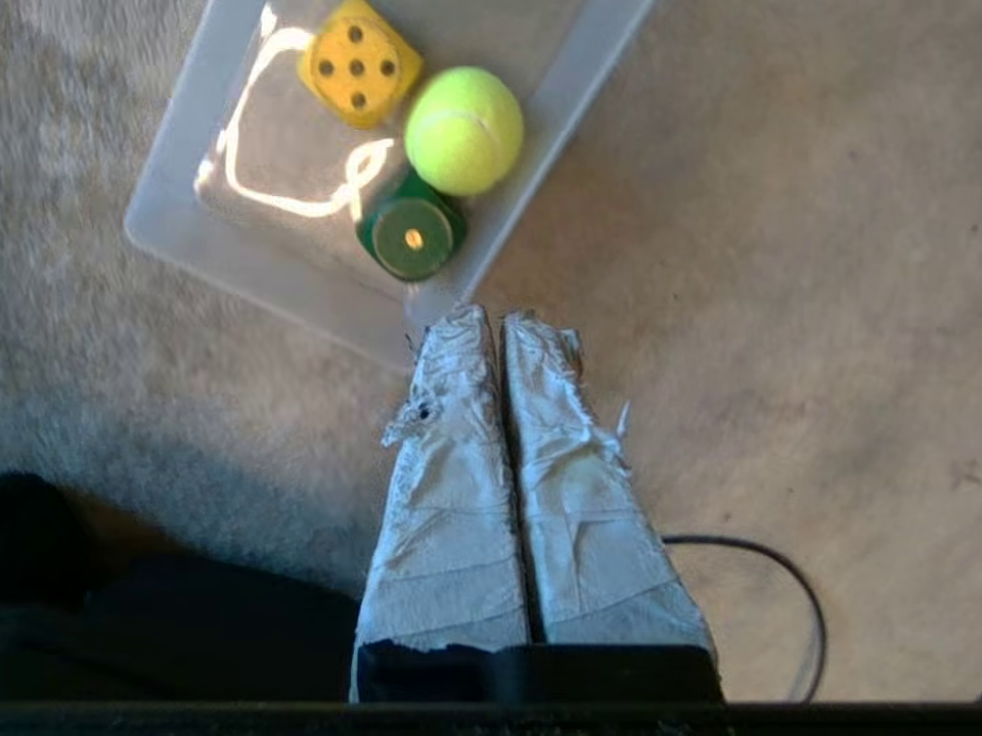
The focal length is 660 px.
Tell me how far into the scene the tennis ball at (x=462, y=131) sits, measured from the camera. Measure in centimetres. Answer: Around 33.9 centimetres.
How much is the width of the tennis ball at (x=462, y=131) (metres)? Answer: Approximately 0.064 metres.
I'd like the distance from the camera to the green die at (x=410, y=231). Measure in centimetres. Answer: Approximately 36.8 centimetres.
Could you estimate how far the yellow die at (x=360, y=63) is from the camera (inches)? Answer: About 13.0 inches from the camera.
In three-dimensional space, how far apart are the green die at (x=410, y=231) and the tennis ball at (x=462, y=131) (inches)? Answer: 2.4 inches or so.
